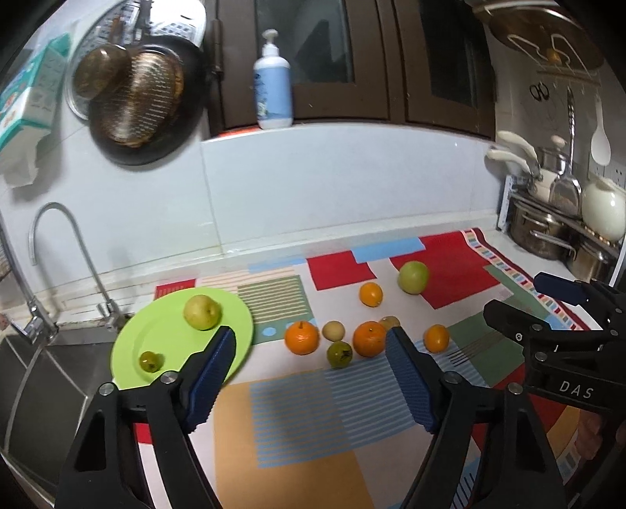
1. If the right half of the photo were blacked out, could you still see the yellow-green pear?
yes
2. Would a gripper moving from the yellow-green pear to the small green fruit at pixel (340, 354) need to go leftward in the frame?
no
